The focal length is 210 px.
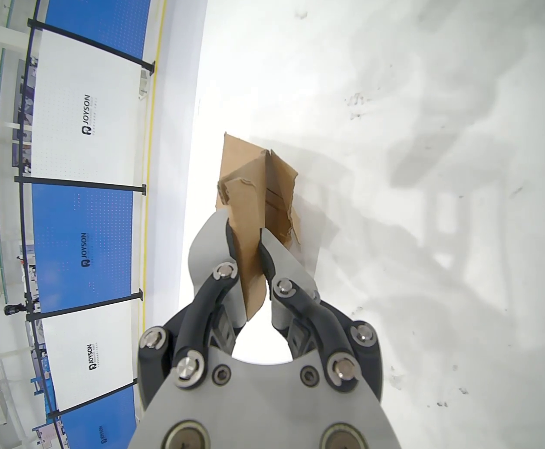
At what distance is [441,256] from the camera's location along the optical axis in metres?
0.155

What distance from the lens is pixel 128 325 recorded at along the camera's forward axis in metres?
2.496

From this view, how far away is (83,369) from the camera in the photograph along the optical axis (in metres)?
2.187

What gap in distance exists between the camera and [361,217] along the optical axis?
0.193 metres

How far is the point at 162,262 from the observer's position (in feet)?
6.791

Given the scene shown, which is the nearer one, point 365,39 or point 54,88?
point 365,39

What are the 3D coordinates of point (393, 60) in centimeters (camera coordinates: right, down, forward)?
(10.2, -13.9, 17.3)

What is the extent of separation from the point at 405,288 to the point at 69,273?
2937 mm

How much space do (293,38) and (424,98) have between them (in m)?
0.171

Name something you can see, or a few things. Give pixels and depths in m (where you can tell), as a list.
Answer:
- table (428,126): 0.159 m
- carton (271,187)

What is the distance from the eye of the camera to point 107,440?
2456 mm

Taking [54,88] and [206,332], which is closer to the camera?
[206,332]

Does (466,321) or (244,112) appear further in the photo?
(244,112)

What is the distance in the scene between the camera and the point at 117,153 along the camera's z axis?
84.10 inches

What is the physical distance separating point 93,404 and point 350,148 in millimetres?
3978

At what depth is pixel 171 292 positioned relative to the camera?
1.953 m

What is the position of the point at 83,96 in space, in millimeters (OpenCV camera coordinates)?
(-1833, -1248, 1835)

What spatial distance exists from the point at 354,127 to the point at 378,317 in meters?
0.174
